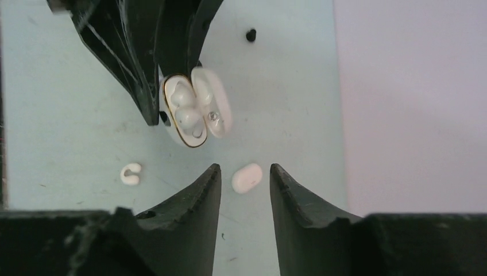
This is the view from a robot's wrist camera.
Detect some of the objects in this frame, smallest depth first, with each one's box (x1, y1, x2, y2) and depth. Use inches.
- white c-shaped object: [120, 163, 142, 186]; 12.0 in
- white oval object: [231, 163, 263, 194]; 16.5 in
- small black object: [246, 29, 256, 43]; 18.2 in

